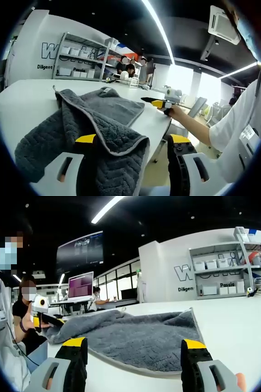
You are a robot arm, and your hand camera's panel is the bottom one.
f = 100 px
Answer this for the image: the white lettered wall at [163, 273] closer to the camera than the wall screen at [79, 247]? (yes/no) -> No.
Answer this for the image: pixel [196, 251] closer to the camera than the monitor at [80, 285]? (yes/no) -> No.
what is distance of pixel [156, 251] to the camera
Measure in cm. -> About 275.8 cm.
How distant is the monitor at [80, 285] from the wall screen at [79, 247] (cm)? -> About 38.6 cm.
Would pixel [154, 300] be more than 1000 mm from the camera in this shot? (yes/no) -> Yes.
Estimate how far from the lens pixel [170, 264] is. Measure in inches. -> About 106.9 in.
